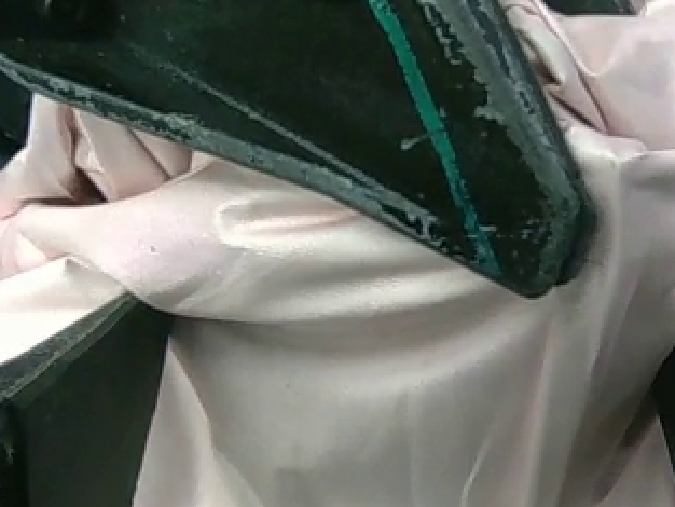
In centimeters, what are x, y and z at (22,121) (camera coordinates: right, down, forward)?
(-14.1, -6.0, 39.2)

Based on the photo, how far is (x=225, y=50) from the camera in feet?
0.339

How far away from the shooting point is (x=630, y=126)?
96mm

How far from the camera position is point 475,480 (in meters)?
0.120

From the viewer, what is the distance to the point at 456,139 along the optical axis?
87 millimetres

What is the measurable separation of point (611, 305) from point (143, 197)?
6.9 centimetres

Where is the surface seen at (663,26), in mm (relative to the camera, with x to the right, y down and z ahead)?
(39, -27, 97)

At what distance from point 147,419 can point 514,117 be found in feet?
0.298

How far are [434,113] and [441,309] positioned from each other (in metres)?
0.031

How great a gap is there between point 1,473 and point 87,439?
24mm

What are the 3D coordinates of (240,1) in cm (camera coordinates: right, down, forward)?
(-1.1, -3.0, 9.9)

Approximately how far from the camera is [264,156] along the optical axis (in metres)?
0.101

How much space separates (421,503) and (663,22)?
7.5 cm

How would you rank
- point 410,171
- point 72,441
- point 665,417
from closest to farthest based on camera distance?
point 410,171, point 72,441, point 665,417

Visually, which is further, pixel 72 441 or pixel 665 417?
pixel 665 417

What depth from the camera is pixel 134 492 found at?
14.1 centimetres

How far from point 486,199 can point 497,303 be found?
2.3 centimetres

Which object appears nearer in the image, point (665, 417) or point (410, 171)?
point (410, 171)

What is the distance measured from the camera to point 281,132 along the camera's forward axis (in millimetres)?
102

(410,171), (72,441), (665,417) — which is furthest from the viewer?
(665,417)

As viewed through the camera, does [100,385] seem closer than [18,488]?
No

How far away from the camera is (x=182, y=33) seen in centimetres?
10.7

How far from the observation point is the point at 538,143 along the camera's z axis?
8.3cm
